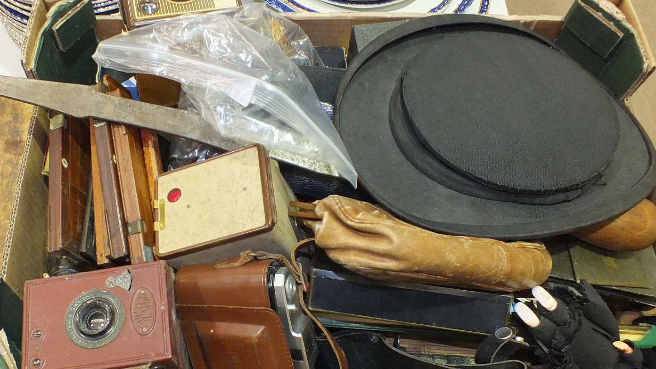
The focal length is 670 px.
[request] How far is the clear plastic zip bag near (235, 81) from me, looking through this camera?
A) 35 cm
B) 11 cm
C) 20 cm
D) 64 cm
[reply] D
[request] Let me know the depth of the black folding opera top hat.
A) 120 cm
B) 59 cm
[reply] B
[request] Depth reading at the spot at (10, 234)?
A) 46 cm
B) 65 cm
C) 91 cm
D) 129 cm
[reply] B
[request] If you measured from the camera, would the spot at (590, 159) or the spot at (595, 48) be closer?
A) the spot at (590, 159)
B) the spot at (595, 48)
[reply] A
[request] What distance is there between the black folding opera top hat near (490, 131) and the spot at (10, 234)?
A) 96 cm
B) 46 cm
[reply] B
